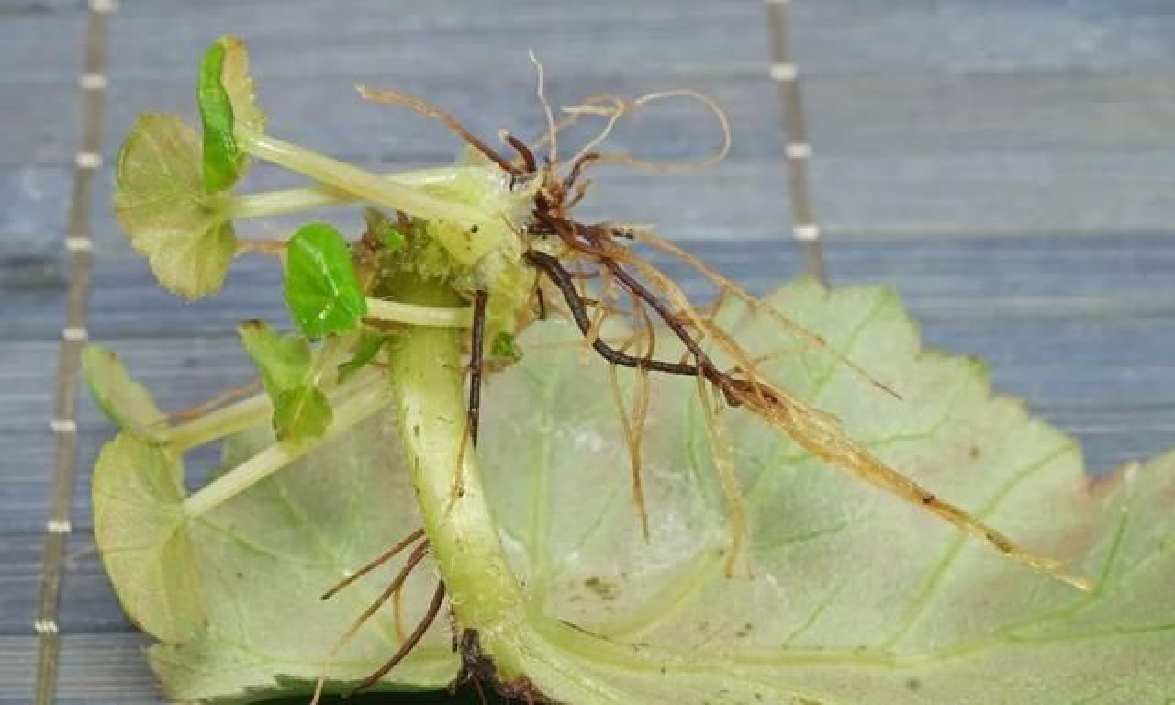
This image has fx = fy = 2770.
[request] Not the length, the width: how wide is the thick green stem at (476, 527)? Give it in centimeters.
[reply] 0.4
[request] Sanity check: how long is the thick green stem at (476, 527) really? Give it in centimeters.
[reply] 2.5
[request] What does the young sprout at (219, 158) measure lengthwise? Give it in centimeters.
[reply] 2.5
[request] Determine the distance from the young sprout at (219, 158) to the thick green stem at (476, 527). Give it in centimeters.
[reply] 2.8
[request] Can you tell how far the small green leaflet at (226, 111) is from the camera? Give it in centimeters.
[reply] 16.4
